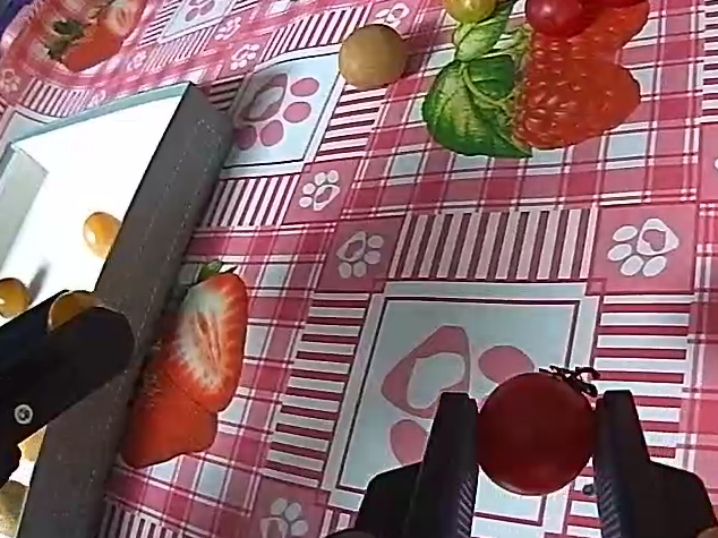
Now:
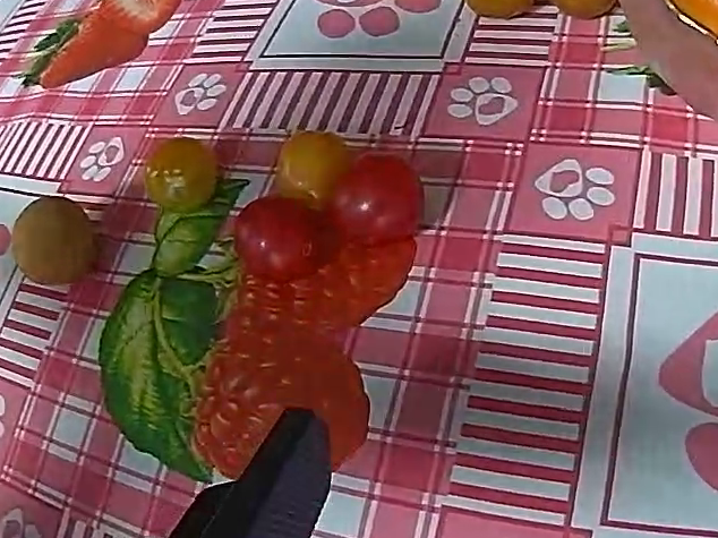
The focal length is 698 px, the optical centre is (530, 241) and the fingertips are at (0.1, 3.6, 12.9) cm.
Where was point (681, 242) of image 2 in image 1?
out of view
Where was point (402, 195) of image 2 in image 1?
out of view
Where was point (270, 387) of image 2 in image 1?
[566, 94]
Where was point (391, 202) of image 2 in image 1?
out of view
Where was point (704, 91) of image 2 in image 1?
out of view
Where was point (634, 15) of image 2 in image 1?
out of view
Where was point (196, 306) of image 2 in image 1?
[499, 68]
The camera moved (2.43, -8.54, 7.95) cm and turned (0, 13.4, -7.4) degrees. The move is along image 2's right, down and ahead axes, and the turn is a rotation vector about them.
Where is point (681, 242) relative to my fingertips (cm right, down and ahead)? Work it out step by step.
In image 1: out of view, so can't triangulate
Estimated depth ≈ 15.9 cm
Right of the camera = (x − centre x) × depth ÷ focal length = (681 − 530) × 15.9 ÷ 698 = 3.4 cm
Down from the camera = (y − centre y) × depth ÷ focal length = (242 − 241) × 15.9 ÷ 698 = 0.0 cm
Offset = (right, down, depth) − fingertips = (3.4, 0.0, 15.9) − (0.1, 3.6, 12.9) = (3.3, -3.6, 3.0) cm
If I closed now, would that point be between the fingertips? no
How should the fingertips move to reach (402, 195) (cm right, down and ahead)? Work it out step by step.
In image 1: out of view, so can't triangulate
Estimated depth ≈ 15.6 cm
Right of the camera = (x − centre x) × depth ÷ focal length = (402 − 530) × 15.6 ÷ 698 = -2.9 cm
Down from the camera = (y − centre y) × depth ÷ focal length = (195 − 241) × 15.6 ÷ 698 = -1.0 cm
Offset = (right, down, depth) − fingertips = (-2.9, -1.0, 15.6) − (0.1, 3.6, 12.9) = (-3.0, -4.6, 2.7) cm
If I closed now, would that point be between the fingertips? no
